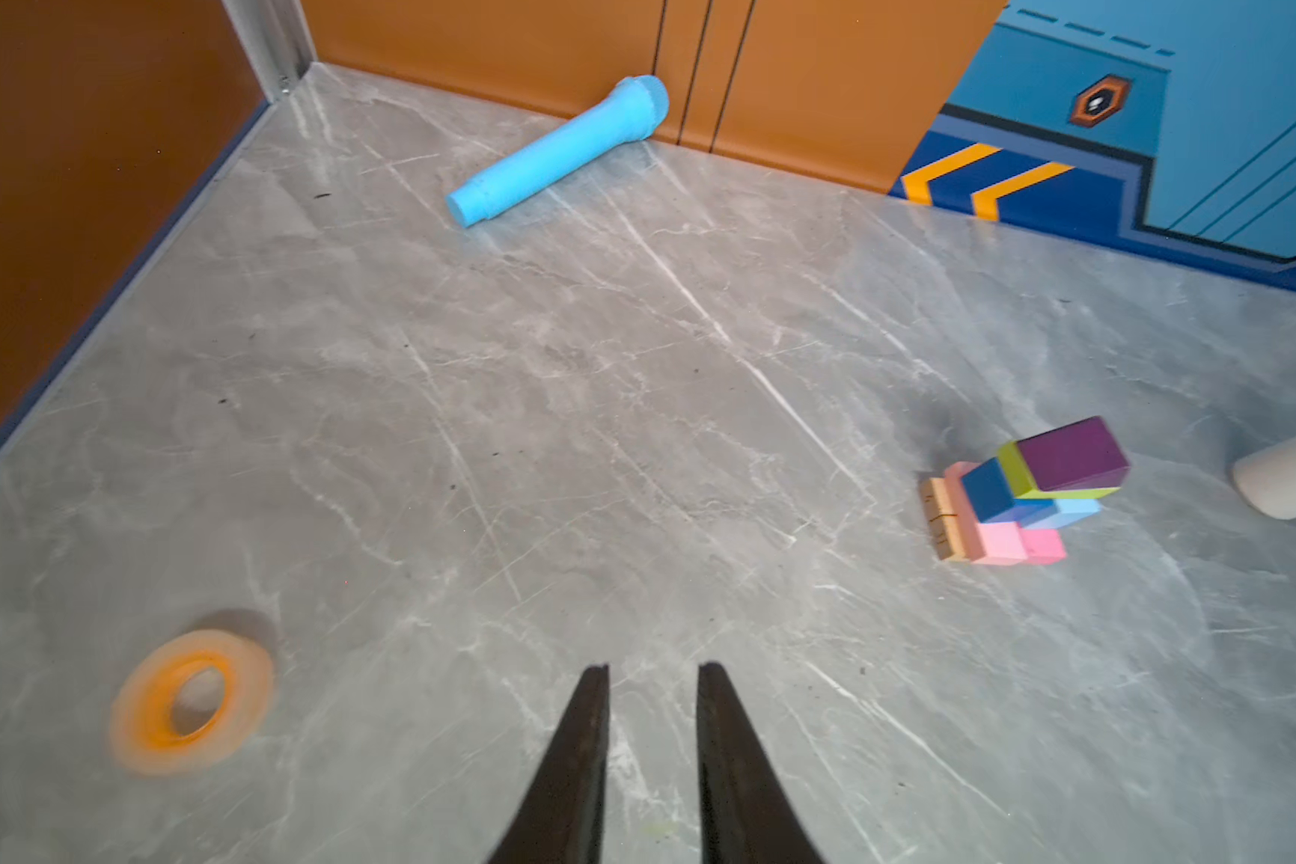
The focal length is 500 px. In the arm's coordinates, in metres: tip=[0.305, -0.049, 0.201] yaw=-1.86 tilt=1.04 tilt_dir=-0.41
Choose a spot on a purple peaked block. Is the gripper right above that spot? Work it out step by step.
Purple peaked block: pixel (1074, 457)
Spot straight below the gripper: (576, 731)
Offset right in the picture: about 0.253 m
Offset up in the picture: about 0.114 m
Picture right, in the arm's axes = (cos(yaw), sin(yaw)) = (cos(-1.86), sin(-1.86)) = (-0.285, -0.958)
Picture up, in the arm's axes = (-sin(yaw), cos(yaw)) = (0.958, -0.285)
Move = offset right * picture right + offset up * picture up = 0.253 * (-0.285, -0.958) + 0.114 * (0.958, -0.285) = (0.037, -0.275) m
New position = tip + move = (0.305, -0.049) + (0.037, -0.275) = (0.342, -0.324) m
Length of the move = sqrt(0.037^2 + (-0.275)^2) = 0.277 m
Lined up (within 0.02 m)? 0.277 >= 0.02, so no
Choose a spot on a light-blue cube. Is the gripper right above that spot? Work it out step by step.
Light-blue cube: pixel (1069, 510)
Spot straight below the gripper: (576, 731)
Offset right in the picture: about 0.277 m
Offset up in the picture: about 0.100 m
Picture right, in the arm's axes = (cos(yaw), sin(yaw)) = (cos(-1.86), sin(-1.86)) = (-0.285, -0.958)
Picture up, in the arm's axes = (-sin(yaw), cos(yaw)) = (0.958, -0.285)
Move = offset right * picture right + offset up * picture up = 0.277 * (-0.285, -0.958) + 0.100 * (0.958, -0.285) = (0.017, -0.294) m
New position = tip + move = (0.305, -0.049) + (0.017, -0.294) = (0.322, -0.343) m
Length of the move = sqrt(0.017^2 + (-0.294)^2) = 0.294 m
Lined up (within 0.02 m)? 0.294 >= 0.02, so no
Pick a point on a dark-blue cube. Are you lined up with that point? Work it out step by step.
Dark-blue cube: pixel (999, 506)
Spot straight below the gripper: (576, 731)
Offset right in the picture: about 0.239 m
Offset up in the picture: about 0.104 m
Picture right, in the arm's axes = (cos(yaw), sin(yaw)) = (cos(-1.86), sin(-1.86)) = (-0.285, -0.958)
Picture up, in the arm's axes = (-sin(yaw), cos(yaw)) = (0.958, -0.285)
Move = offset right * picture right + offset up * picture up = 0.239 * (-0.285, -0.958) + 0.104 * (0.958, -0.285) = (0.032, -0.259) m
New position = tip + move = (0.305, -0.049) + (0.032, -0.259) = (0.337, -0.308) m
Length of the move = sqrt(0.032^2 + (-0.259)^2) = 0.261 m
Lined up (within 0.02 m)? 0.261 >= 0.02, so no
